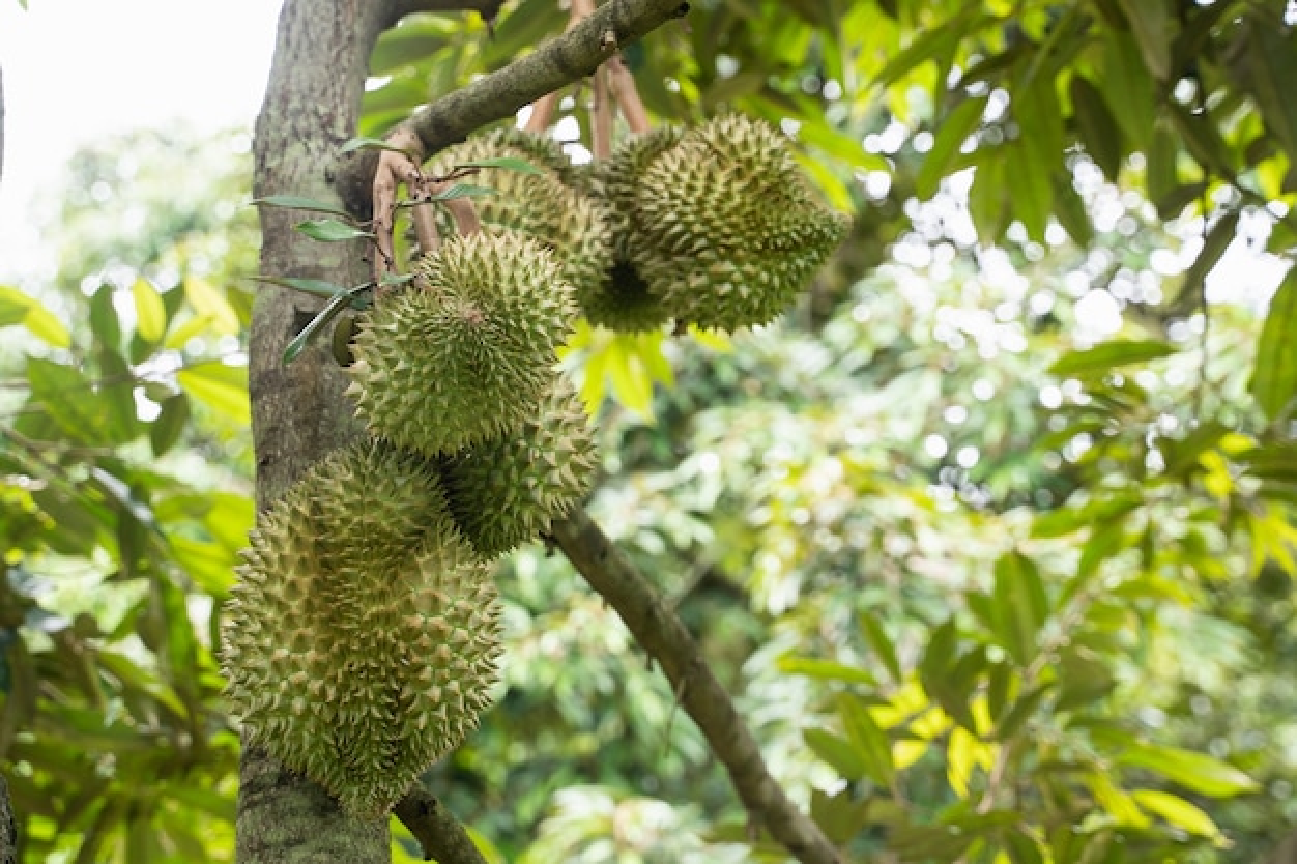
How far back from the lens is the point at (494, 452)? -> Approximately 1.251 metres.
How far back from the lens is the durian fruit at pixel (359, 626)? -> Approximately 1.163 metres.
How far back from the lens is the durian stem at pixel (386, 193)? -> Approximately 1.206 metres.
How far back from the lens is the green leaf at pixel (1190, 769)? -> Approximately 1.975 metres.
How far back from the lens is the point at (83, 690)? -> Approximately 1.778 metres.
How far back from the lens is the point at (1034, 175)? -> Approximately 1.825 metres.
